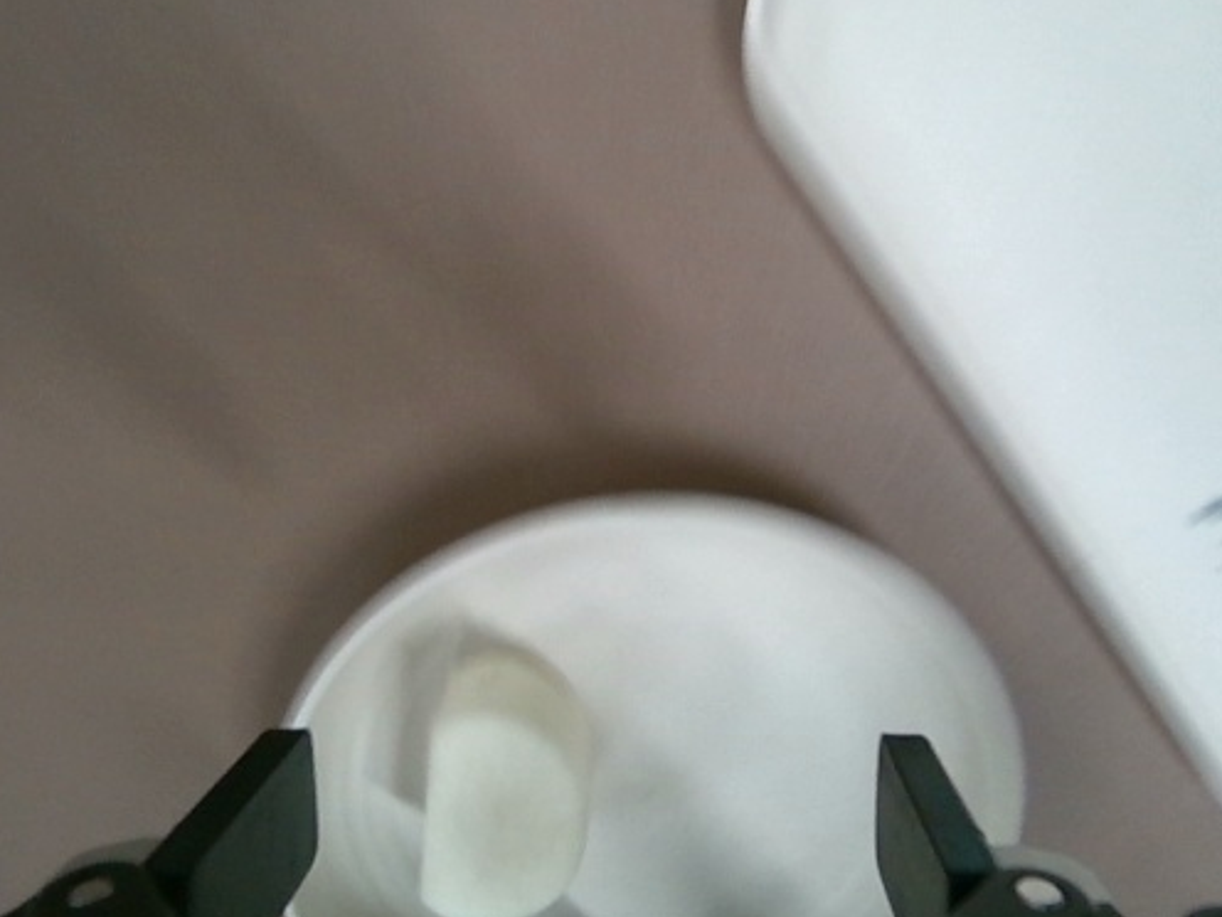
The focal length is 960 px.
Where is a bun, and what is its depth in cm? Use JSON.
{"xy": [506, 782], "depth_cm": 24.2}
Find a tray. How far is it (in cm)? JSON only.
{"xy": [1117, 198], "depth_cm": 22.6}
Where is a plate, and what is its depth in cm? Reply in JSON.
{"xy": [750, 666], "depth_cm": 26.1}
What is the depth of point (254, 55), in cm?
20.6
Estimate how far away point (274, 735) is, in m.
0.14
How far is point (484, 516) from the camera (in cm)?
24.5
